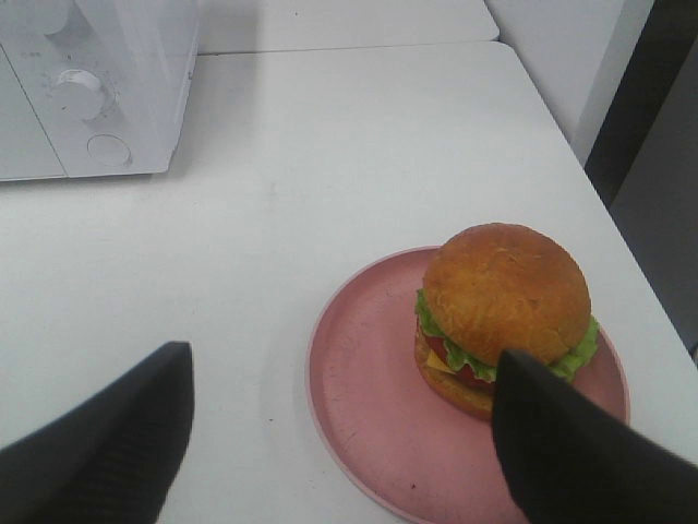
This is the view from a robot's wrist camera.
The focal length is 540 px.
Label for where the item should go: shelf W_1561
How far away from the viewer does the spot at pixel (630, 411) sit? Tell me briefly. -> Roughly 0.362 m from the viewpoint.
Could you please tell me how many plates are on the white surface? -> There is one plate on the white surface.
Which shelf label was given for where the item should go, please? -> Shelf W_1561.
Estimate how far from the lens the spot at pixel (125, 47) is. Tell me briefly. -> Roughly 0.422 m.
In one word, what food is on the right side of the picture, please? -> Burger.
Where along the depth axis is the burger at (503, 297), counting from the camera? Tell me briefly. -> Estimated at 0.311 m.
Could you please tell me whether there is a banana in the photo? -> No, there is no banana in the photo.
